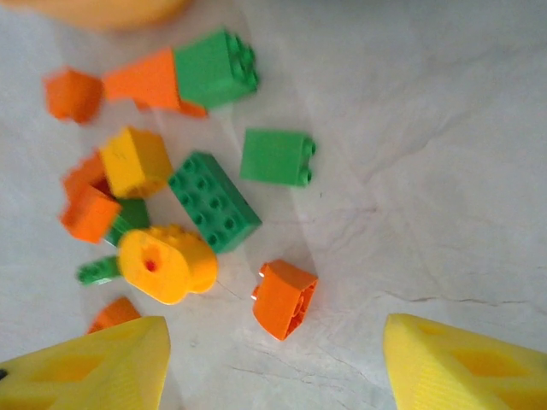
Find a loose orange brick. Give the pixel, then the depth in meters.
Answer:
(284, 298), 0.181 metres
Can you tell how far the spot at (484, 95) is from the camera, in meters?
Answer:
Approximately 0.165 metres.
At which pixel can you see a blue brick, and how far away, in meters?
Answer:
I can't tell, because I don't see any blue brick.
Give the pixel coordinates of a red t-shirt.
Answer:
I can't spot any red t-shirt.
